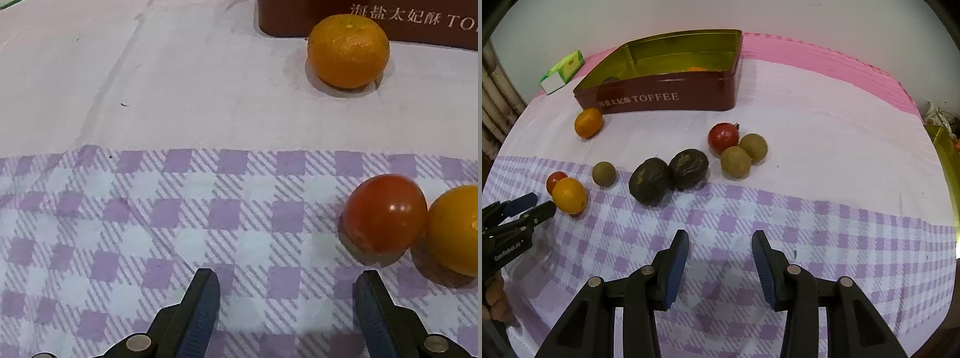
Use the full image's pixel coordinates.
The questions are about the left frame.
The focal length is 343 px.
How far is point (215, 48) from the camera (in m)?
0.18
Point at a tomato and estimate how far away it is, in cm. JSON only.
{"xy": [385, 218], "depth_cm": 10.7}
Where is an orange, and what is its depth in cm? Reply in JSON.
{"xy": [474, 230], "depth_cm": 9.9}
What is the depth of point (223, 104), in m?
0.16
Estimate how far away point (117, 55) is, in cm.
18.5
